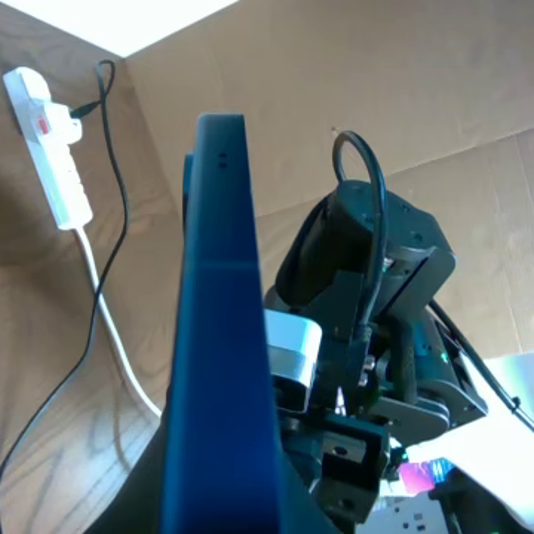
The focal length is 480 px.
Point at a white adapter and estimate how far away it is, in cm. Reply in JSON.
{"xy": [51, 131], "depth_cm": 57.9}
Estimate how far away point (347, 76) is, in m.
0.875
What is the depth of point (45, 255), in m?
0.573
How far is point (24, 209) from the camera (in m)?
0.561
